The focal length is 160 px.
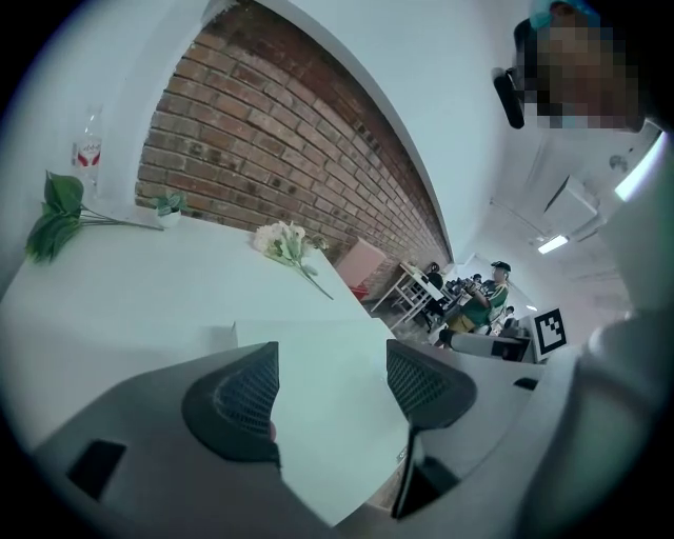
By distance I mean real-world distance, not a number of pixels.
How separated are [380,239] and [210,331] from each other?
1.287 meters

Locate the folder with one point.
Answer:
(325, 442)

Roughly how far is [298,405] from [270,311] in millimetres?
187

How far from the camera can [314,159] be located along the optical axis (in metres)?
0.602

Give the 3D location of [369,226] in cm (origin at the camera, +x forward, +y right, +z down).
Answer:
(110.7, 24.6, -30.5)

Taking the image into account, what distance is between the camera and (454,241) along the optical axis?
2.306m

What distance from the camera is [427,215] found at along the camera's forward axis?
1471mm

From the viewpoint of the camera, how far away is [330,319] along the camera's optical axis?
38.0cm

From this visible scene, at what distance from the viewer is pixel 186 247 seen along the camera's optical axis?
0.268 meters

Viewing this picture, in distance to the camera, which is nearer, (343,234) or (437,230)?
(343,234)

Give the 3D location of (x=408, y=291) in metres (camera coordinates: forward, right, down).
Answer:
(1.981, 0.966, 0.288)

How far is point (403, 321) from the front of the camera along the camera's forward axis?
8.373 ft

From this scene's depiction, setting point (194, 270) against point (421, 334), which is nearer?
point (194, 270)

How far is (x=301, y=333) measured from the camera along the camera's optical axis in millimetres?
230

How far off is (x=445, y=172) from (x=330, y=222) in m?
0.943

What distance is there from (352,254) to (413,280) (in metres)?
1.317

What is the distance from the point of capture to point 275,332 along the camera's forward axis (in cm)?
20.5

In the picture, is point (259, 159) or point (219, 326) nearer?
point (219, 326)
